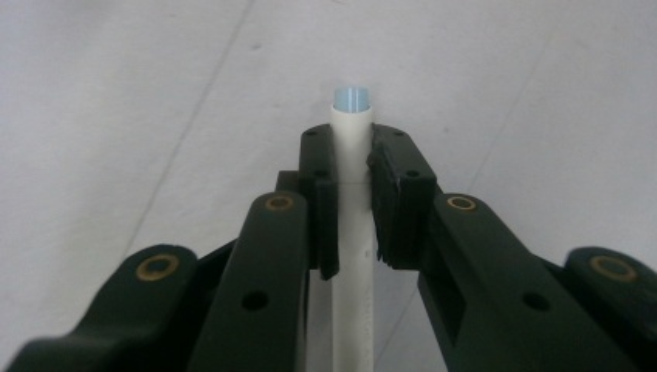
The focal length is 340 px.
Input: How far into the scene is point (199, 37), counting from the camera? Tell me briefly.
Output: Approximately 11.0 centimeters.
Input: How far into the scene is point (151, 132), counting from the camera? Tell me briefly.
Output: Approximately 11.2 centimeters.
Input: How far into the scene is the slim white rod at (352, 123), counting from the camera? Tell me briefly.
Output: Approximately 9.5 centimeters.
